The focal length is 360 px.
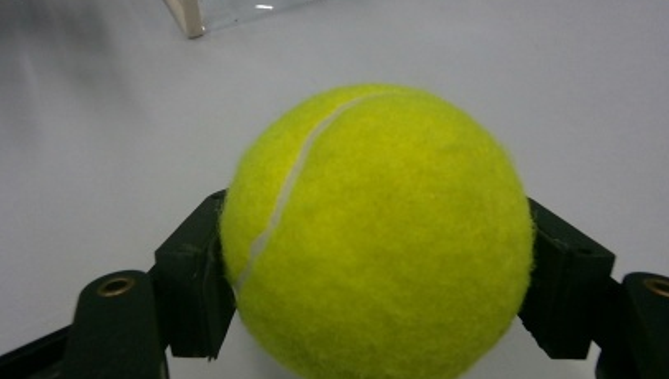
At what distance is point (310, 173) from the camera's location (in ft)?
0.198

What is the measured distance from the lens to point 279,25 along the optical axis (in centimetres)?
24.6

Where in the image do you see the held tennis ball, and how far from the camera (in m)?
(374, 239), 0.058 m

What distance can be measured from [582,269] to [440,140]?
0.123 ft

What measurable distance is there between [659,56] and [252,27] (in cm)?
28.3

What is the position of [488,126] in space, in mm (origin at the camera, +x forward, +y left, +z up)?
(207, -89, 37)

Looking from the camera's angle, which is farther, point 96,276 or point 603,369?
point 96,276

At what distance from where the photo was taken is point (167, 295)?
0.219ft

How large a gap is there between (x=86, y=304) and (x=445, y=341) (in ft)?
0.197

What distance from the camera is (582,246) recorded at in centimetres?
6.8

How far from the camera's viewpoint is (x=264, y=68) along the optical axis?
0.224 meters

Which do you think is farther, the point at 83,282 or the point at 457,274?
the point at 83,282

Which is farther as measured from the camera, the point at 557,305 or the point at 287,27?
the point at 287,27

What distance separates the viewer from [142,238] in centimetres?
16.2

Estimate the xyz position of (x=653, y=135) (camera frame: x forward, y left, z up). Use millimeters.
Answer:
(209, -188, 32)

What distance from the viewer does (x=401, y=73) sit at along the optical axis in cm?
22.7

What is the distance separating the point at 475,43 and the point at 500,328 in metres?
0.230

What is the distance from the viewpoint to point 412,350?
0.060 metres
